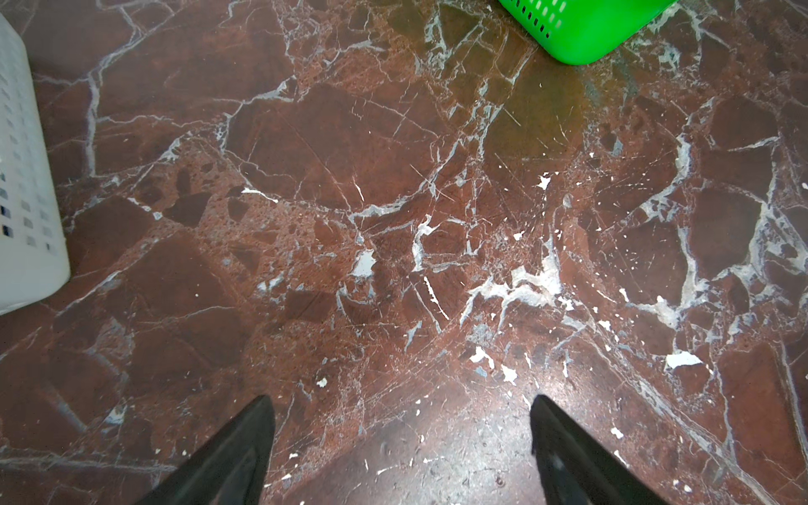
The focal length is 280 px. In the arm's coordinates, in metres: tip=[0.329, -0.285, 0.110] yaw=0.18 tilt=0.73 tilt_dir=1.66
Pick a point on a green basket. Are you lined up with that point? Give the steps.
Green basket: pixel (579, 28)
Spot straight below the gripper: (388, 374)
Gap right in the image ≈ 0.141 m
Gap up in the image ≈ 0.233 m
Image right, in the arm's axes = (cos(yaw), sin(yaw)) = (cos(0.18), sin(0.18)) = (0.984, 0.179)
Image up, in the arm's axes = (-sin(yaw), cos(yaw)) = (-0.179, 0.984)
Move = gap right × image right + gap up × image up = 0.141 × (0.984, 0.179) + 0.233 × (-0.179, 0.984) = (0.097, 0.255) m
New position = tip + move = (0.329, -0.285) + (0.097, 0.255) = (0.426, -0.030) m
Distance to move = √(0.097² + 0.255²) = 0.273 m
Lined up (within 0.02 m)? 0.273 ≥ 0.02, so no
